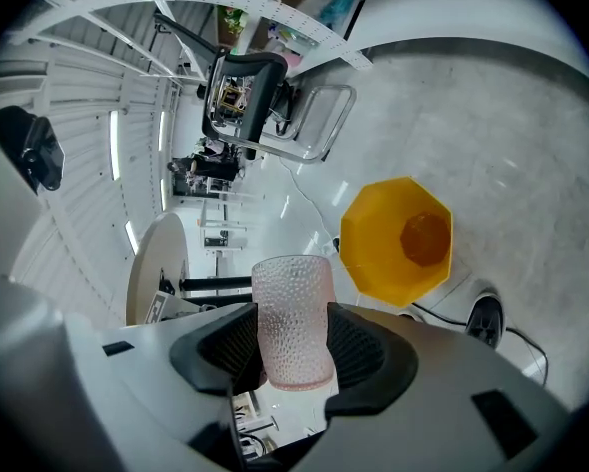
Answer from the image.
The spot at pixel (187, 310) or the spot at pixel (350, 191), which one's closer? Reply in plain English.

Closer: the spot at pixel (187, 310)

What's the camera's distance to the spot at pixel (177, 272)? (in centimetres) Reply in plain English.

About 63.2 centimeters.

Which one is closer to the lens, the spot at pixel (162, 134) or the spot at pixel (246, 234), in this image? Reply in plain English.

That would be the spot at pixel (246, 234).

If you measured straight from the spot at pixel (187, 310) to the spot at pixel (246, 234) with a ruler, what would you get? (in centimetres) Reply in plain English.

About 252.1 centimeters apart.

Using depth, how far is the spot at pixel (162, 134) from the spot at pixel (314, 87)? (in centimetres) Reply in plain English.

Roughly 556.6 centimeters in a straight line.

